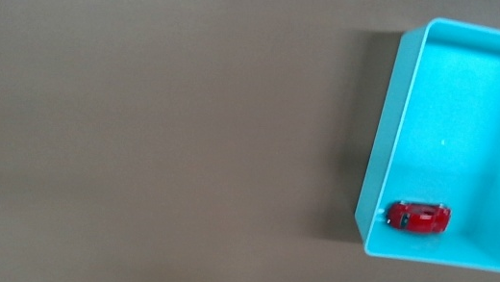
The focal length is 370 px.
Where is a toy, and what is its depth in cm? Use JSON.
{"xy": [417, 217], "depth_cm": 57.4}
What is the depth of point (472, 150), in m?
0.582
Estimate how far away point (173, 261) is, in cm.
62.4
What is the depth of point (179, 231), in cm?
60.5
